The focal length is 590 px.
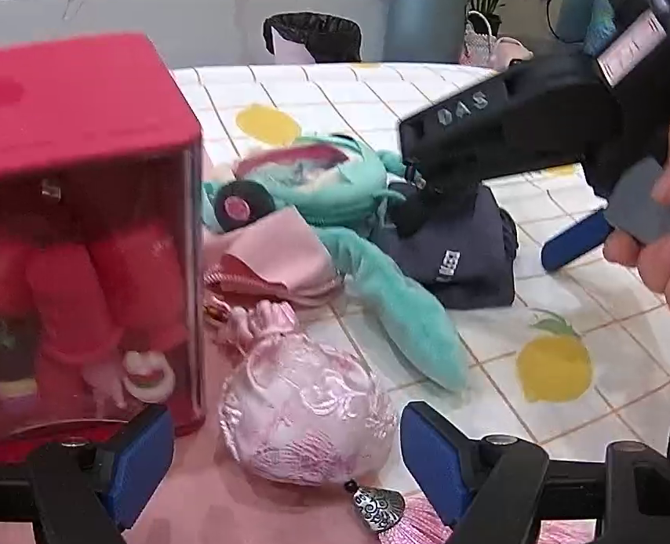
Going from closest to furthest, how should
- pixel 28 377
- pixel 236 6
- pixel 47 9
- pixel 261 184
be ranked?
pixel 28 377 < pixel 261 184 < pixel 47 9 < pixel 236 6

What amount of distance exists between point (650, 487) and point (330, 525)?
129 millimetres

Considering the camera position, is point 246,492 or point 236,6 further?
point 236,6

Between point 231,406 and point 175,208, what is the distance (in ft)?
0.24

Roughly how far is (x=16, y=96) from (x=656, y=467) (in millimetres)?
190

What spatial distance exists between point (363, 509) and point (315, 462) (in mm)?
26

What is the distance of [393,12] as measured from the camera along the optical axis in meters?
1.63

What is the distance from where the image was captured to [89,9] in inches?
53.51

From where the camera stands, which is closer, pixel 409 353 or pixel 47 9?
pixel 409 353

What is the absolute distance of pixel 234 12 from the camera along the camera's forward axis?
1535 millimetres

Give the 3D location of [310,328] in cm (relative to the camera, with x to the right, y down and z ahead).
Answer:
(-1.1, 2.5, 25.5)

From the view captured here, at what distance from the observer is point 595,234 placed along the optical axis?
277 mm

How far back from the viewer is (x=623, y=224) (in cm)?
21.3

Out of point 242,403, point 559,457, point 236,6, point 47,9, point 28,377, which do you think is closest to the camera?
point 28,377

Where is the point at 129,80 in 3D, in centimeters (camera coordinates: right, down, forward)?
(-6.5, -6.2, 17.3)

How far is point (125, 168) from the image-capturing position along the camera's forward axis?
142 mm

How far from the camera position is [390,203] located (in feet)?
0.99

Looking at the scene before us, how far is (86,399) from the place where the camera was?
0.18 m

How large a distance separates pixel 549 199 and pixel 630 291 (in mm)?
97

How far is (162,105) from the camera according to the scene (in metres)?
0.16

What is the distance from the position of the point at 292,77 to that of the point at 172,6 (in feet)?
3.86

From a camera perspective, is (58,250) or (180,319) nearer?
(58,250)

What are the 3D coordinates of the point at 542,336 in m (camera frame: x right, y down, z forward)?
(0.101, 0.031, 0.272)
